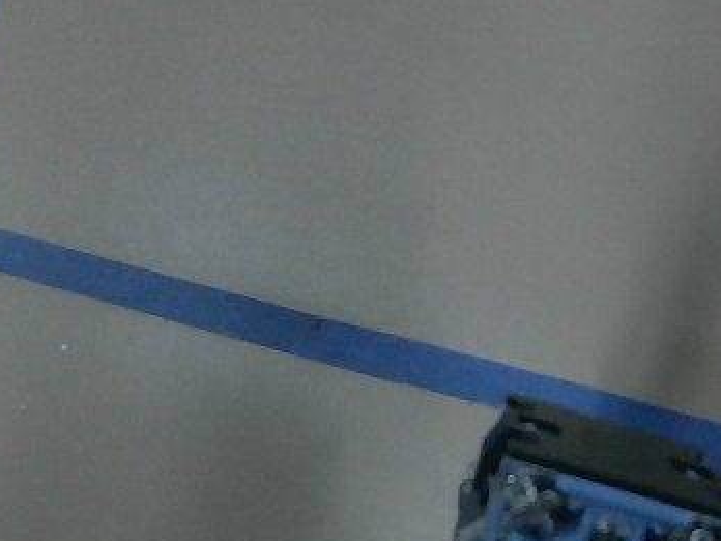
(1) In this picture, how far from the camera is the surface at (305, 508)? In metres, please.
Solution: 0.219 m
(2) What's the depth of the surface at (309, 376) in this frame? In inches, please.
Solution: 8.6 in
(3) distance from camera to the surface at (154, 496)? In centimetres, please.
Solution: 22.9 cm
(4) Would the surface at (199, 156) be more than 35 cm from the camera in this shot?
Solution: no
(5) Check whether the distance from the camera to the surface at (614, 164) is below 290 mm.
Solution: yes
